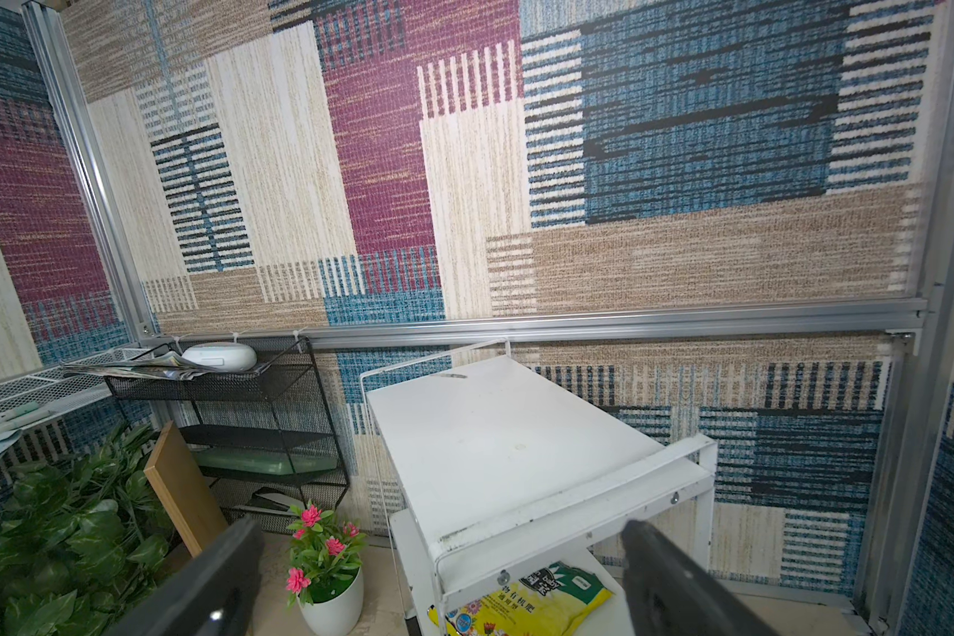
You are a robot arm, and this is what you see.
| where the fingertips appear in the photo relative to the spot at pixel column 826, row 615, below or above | above |
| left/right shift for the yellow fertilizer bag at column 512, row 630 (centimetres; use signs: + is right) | 6.2 |
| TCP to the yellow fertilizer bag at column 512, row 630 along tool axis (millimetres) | 129 |
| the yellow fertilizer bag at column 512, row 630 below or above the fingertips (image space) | below |
